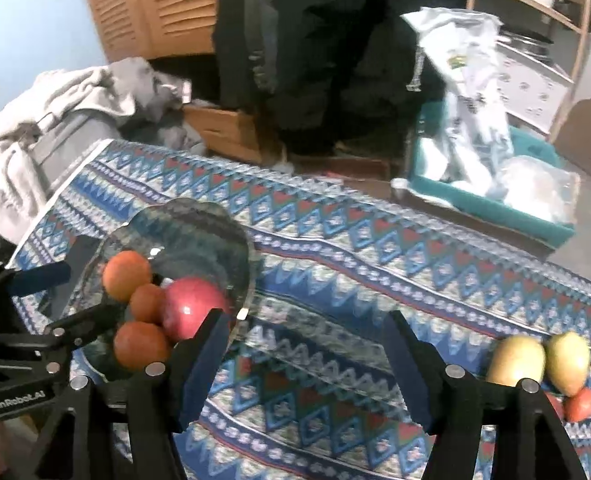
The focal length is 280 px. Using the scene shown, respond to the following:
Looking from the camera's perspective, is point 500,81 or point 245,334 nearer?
point 245,334

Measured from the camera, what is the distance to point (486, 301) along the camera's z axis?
0.869 ft

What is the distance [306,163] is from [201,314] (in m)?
0.643

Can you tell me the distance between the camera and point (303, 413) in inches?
8.48

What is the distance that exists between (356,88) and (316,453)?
0.608m

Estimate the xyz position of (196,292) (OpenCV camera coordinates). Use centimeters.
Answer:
(-9.1, 4.8, 24.3)

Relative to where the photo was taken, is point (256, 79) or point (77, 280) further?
point (256, 79)

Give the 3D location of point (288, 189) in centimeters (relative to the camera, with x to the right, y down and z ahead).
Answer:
(-0.9, -6.7, 36.8)

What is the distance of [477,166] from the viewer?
41.2 centimetres

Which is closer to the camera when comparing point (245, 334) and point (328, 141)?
point (245, 334)

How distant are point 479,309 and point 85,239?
58.2 cm

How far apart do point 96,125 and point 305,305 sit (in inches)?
23.71

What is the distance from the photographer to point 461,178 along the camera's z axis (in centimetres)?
43.5

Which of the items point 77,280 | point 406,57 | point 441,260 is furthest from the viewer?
point 406,57

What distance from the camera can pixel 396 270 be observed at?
29.3cm

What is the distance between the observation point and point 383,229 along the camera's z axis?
1.026 feet

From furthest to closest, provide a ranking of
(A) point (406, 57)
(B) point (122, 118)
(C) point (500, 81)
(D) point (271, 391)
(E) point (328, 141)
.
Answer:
(E) point (328, 141)
(B) point (122, 118)
(C) point (500, 81)
(A) point (406, 57)
(D) point (271, 391)

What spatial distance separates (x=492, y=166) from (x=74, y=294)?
71.9 cm

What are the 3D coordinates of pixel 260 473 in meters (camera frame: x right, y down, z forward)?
(-0.033, 0.202, 0.179)

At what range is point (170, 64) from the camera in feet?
2.612

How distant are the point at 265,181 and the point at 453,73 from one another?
34.1 cm

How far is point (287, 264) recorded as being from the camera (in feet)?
1.006

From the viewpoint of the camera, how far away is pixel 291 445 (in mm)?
196
